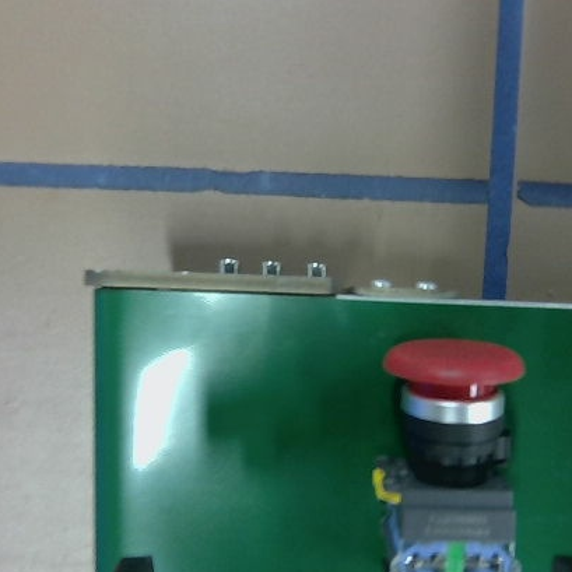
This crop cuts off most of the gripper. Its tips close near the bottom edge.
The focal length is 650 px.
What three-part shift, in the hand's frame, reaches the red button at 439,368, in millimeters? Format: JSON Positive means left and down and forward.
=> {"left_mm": -28, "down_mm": -42, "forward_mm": 48}
